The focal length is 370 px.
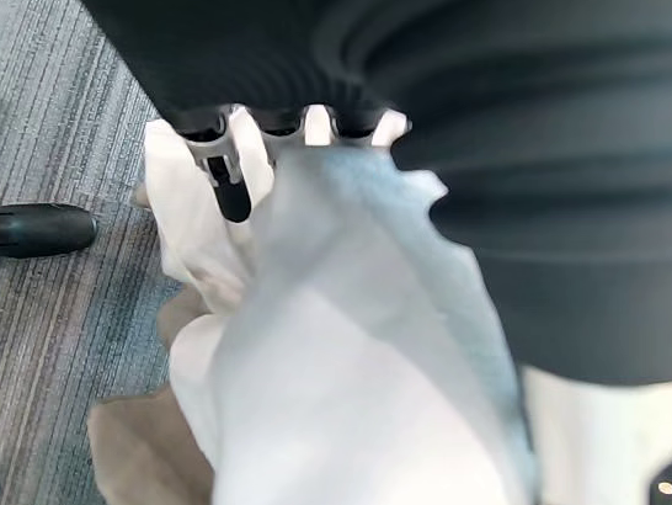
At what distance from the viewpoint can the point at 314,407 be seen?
9.9 centimetres

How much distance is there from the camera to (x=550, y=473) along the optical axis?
0.250ft

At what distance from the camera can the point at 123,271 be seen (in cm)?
53.5

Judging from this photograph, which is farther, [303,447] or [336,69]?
[303,447]

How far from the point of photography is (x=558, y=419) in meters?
0.073

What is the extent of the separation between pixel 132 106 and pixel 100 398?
42.2 cm

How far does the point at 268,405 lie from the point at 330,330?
0.026 metres

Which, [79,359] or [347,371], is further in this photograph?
[79,359]

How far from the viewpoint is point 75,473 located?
0.525 m

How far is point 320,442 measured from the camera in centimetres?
9.5

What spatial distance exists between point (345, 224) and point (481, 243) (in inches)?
2.35

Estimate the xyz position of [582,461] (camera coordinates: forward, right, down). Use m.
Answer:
(0.071, 0.046, 0.039)

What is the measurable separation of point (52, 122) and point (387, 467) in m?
0.599

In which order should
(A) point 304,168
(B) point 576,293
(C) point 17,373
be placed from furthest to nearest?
(C) point 17,373 → (A) point 304,168 → (B) point 576,293

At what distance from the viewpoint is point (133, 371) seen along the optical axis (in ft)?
1.804

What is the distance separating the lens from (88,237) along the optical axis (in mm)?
492

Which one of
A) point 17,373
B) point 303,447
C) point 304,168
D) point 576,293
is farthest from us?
point 17,373

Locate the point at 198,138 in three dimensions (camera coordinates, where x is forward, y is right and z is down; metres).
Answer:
(0.119, -0.045, -0.037)

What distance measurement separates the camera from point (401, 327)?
10.4 centimetres

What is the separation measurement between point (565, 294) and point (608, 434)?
28mm

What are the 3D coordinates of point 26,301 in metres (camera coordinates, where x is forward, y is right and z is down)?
(0.486, -0.413, 0.065)

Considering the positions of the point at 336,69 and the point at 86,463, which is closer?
the point at 336,69

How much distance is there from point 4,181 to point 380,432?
1.938ft
